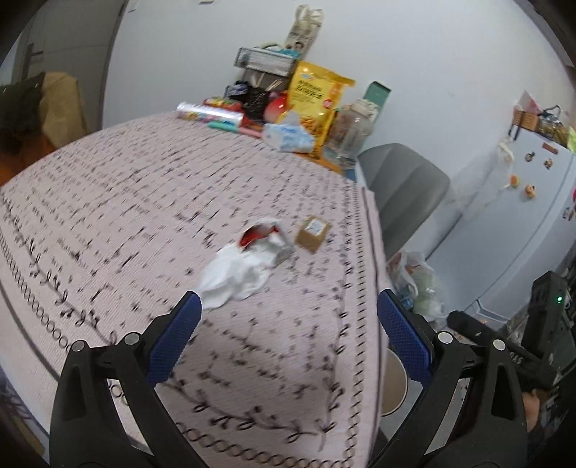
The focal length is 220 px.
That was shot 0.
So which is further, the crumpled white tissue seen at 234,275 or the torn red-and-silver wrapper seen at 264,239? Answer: The torn red-and-silver wrapper.
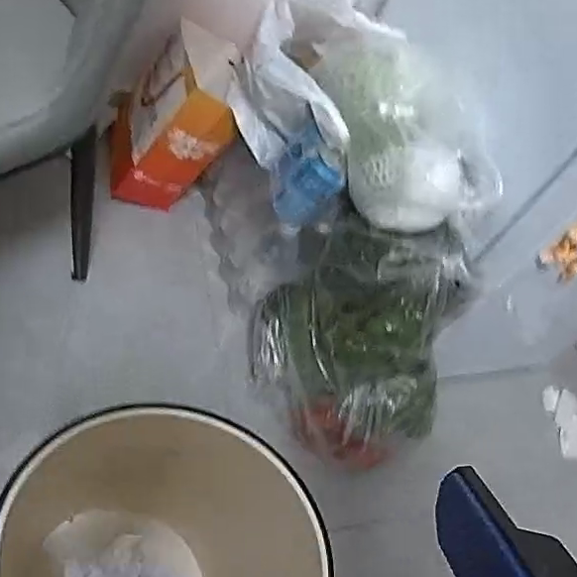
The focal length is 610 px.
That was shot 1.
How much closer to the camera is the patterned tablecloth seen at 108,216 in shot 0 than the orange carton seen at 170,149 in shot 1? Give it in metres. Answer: 0.733 m.
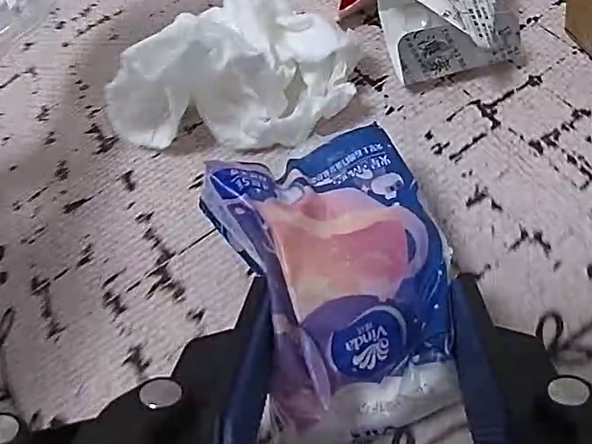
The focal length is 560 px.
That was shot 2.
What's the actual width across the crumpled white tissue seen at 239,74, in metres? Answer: Roughly 0.046 m.
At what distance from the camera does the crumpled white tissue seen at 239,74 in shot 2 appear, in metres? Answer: Roughly 0.160 m.
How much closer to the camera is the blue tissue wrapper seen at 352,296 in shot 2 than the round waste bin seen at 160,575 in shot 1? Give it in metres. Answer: 0.455 m.
